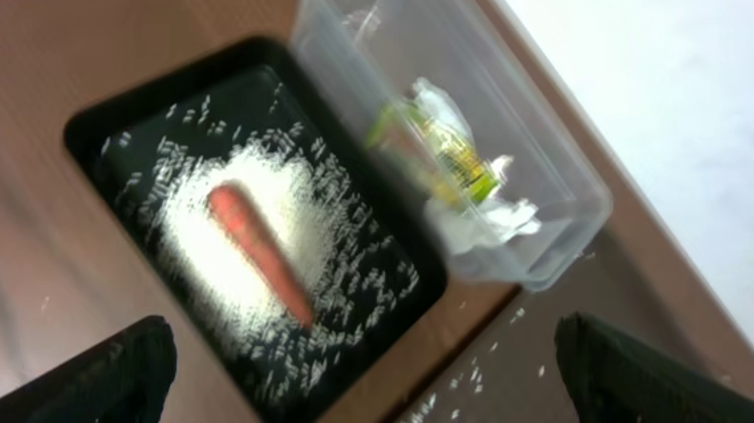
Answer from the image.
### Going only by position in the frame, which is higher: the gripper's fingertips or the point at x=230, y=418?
the gripper's fingertips

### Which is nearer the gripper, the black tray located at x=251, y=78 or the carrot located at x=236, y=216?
the carrot

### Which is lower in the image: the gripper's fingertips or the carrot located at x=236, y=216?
the gripper's fingertips

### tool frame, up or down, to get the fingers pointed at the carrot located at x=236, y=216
down

